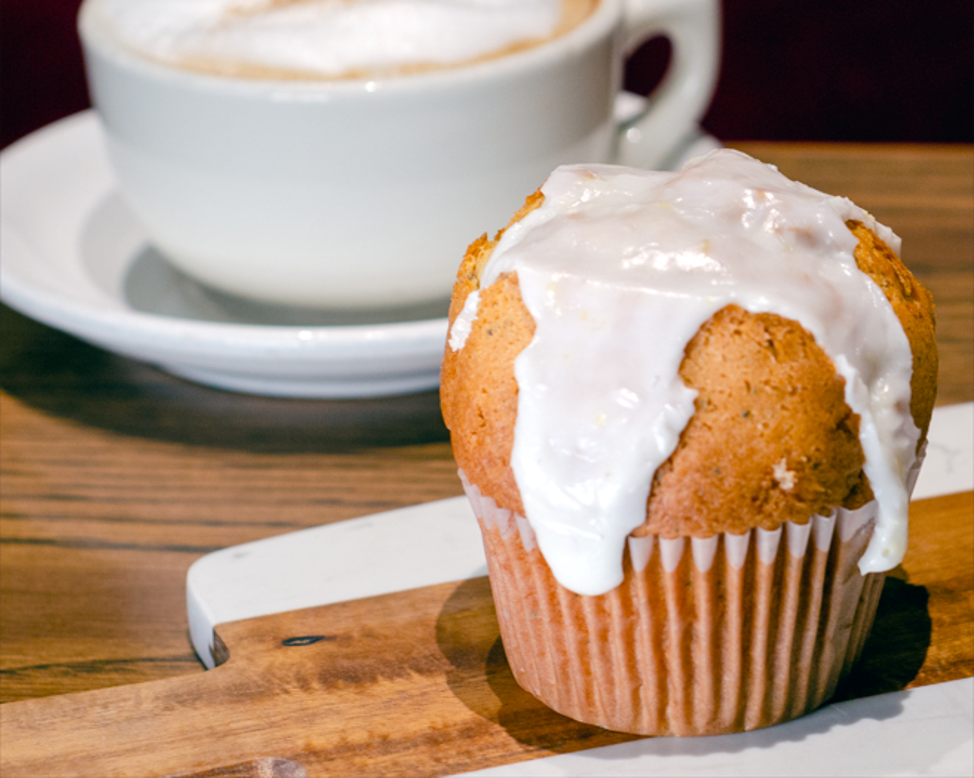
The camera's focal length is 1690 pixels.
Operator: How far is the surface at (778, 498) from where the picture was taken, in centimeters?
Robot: Measured from the camera, the surface at (778, 498) is 25.0 cm away.
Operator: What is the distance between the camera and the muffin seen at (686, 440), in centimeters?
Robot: Seen from the camera, the muffin seen at (686, 440) lies at a depth of 24.8 cm.
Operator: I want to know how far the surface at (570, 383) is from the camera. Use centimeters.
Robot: The camera is separated from the surface at (570, 383) by 25.0 cm.
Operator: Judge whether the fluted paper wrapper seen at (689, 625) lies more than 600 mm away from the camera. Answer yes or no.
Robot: No
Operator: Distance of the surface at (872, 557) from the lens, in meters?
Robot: The estimated depth of the surface at (872, 557) from the camera is 0.261 m.
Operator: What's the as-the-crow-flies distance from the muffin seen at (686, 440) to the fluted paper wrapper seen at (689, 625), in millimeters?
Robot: A string stretched from the muffin seen at (686, 440) to the fluted paper wrapper seen at (689, 625) would measure 35 mm.
